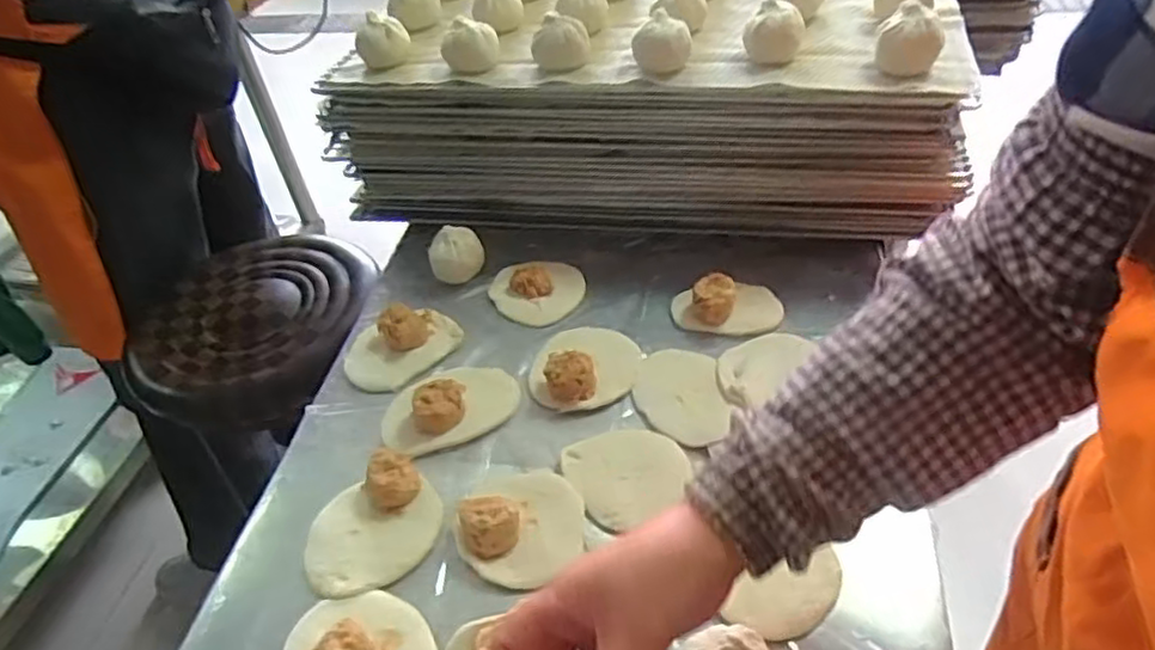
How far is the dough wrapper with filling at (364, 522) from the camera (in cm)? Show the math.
Opposite edges: (425, 478), (316, 593)
True span ≈ 11.2 cm
Span in pixels = √((425 − 316)² + (593 − 478)²) = 158 px
Focal length ≈ 750 px
Depth = focal length × true span / span in pixels = 750 × 11.2 / 158 = 53.2 cm
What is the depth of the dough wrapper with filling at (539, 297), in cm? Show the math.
Opposite edges: (487, 294), (585, 294)
True span ≈ 9.3 cm
Span in pixels = 585 − 487 = 98 px
Depth = focal length × true span / span in pixels = 750 × 9.3 / 98 = 71.2 cm
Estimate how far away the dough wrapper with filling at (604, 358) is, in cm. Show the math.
Opposite edges: (528, 373), (636, 372)
True span ≈ 9.1 cm
Span in pixels = √((636 − 528)² + (373 − 372)²) = 108 px
Depth = focal length × true span / span in pixels = 750 × 9.1 / 108 = 63.2 cm
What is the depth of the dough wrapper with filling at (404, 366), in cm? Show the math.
Opposite edges: (349, 382), (447, 315)
True span ≈ 10.5 cm
Span in pixels = √((447 − 349)² + (382 − 315)²) = 119 px
Depth = focal length × true span / span in pixels = 750 × 10.5 / 119 = 66.2 cm
